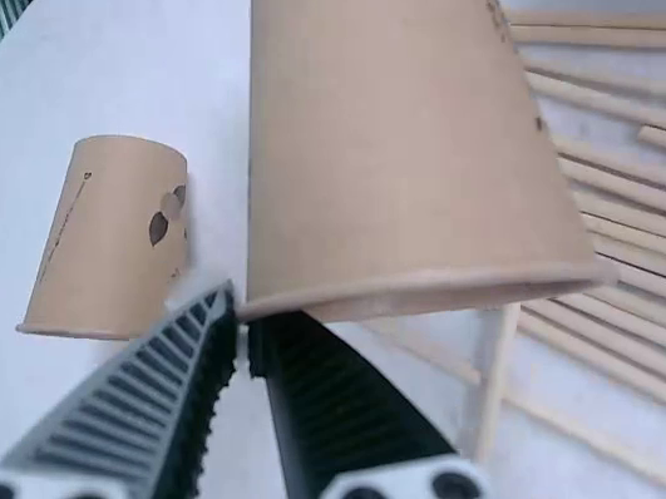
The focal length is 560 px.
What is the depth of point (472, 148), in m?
0.096
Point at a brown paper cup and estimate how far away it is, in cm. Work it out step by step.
Pixel: (114, 251)
Edge pixels: (88, 336), (149, 141)
Size in pixels = √((149 − 88)² + (336 − 141)²) = 204 px
Physical size ≈ 8.5 cm
Distance from the camera = focal length × physical size ÷ size in pixels = 560 × 8.5 ÷ 204 = 23.3 cm
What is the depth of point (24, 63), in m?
0.373
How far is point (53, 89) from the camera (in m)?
0.352
